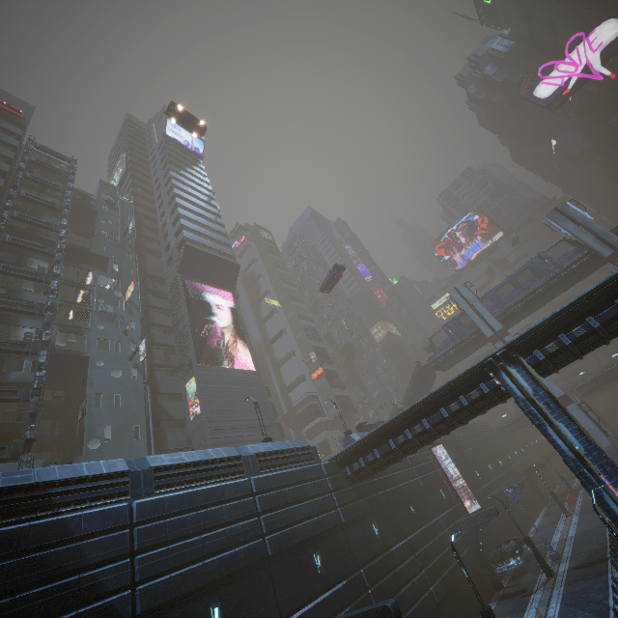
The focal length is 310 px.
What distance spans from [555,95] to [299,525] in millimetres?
70356

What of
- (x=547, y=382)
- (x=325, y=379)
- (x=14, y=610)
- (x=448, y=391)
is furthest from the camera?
(x=325, y=379)

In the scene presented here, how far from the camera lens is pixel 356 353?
77500mm

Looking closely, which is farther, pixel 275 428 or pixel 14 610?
pixel 275 428

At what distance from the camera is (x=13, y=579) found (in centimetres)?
935

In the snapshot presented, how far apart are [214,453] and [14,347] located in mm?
20524

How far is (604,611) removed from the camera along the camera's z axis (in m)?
15.9

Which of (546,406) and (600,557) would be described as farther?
(600,557)

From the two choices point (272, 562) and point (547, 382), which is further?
point (547, 382)

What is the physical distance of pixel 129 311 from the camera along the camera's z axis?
34.7m

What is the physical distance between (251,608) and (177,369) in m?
27.1

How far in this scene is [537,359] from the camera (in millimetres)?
15773

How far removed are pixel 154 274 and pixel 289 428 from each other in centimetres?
3708

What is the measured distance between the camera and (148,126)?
7381 cm

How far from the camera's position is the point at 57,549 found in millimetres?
10367

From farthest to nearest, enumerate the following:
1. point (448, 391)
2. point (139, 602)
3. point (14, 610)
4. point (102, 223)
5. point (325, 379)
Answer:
point (325, 379)
point (102, 223)
point (448, 391)
point (139, 602)
point (14, 610)

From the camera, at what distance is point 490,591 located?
24.5m

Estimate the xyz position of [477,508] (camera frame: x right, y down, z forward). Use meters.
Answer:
(16.60, 19.64, 30.44)

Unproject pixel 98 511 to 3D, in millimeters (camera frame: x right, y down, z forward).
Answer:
(-7996, 7667, 11711)

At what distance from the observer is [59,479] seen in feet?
39.3

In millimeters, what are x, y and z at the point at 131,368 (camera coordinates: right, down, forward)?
(-17490, 5862, 30500)

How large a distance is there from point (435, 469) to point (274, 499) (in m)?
21.1

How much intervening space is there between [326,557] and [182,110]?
41978mm
